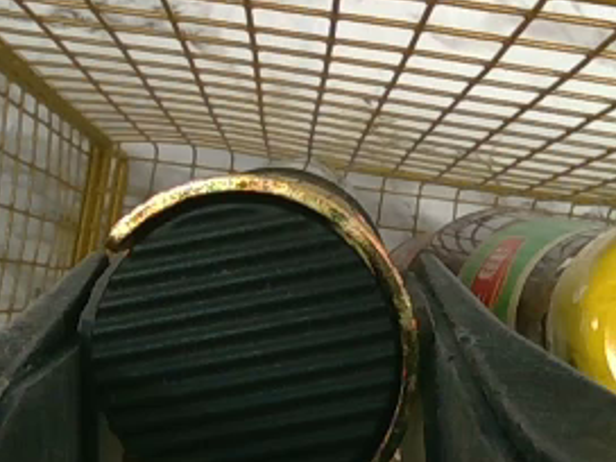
Question: Tell me which of pixel 354,170 and pixel 589,279 sits nearer to the lens.
Answer: pixel 589,279

Question: How far into the scene is pixel 449,175, counting from the camera (millimeters)?
Answer: 335 millimeters

Question: Please report the distance between the lens and pixel 168,318. Use millimeters.
Answer: 111 millimeters

Question: What's the camera depth reading for pixel 116,334 (millimeters)?
Answer: 111 millimeters

Question: Can you measure pixel 116,334 to pixel 123,415 (millimeters)?
Answer: 10 millimeters

